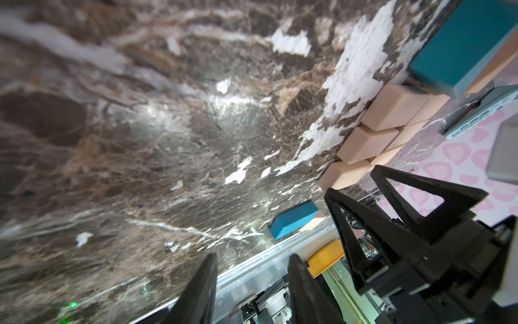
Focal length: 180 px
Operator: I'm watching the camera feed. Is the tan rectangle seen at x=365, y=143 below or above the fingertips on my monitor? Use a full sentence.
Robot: In the camera image, the tan rectangle seen at x=365, y=143 is above the fingertips.
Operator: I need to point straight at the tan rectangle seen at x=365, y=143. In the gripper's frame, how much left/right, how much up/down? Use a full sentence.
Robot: The in-plane displacement from the gripper axis to the tan rectangle seen at x=365, y=143 amounts to 9.2 centimetres right and 3.4 centimetres up.
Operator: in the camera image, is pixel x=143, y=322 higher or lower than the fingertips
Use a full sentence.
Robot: Pixel x=143, y=322 is lower in the camera image.
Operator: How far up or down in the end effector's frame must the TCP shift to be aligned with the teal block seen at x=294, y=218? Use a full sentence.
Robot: In the gripper's frame, the vertical correction needed to align with the teal block seen at x=294, y=218 is 6.0 centimetres down.
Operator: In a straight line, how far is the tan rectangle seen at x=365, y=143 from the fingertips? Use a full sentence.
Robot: Right now, the tan rectangle seen at x=365, y=143 is 12.3 centimetres from the gripper tips.
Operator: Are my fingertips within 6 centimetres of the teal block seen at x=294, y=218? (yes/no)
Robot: No
